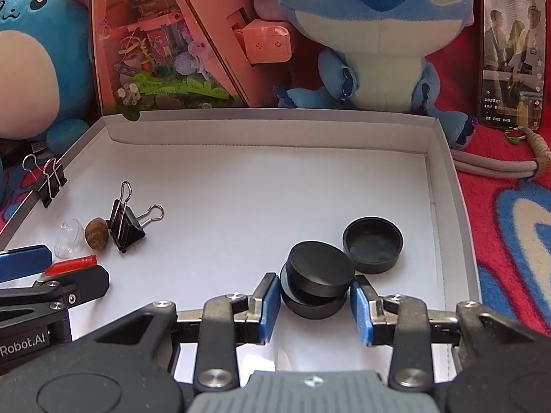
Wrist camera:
Q1. Someone meant to say 'the right one' of the black round cap seen at (372, 241) and the black binder clip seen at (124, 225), as the camera sees them, but said 'the left one' by mistake. Which did they intend, the black binder clip or the black round cap seen at (372, 241)?
A1. the black round cap

Q2. From the camera's view, is it untrue that the black round cap seen at (372, 241) is not to the right of the black binder clip?
A2. yes

Q3. If rows were numbered upward starting from the bottom edge, which of the black round cap seen at (372, 241) or the phone would be in a lower-numbered row?
A3. the black round cap

Q4. Which half of the frame is the worse place to drop a tool that must not touch the phone, right or left?
A4. right

Q5. With scissors working down from the picture's top, which of the black round cap seen at (372, 241) or the phone do they reach first?
A5. the phone

Q6. To get the phone out of the picture by the longest sideways route, do I slide it right or left?
A6. left

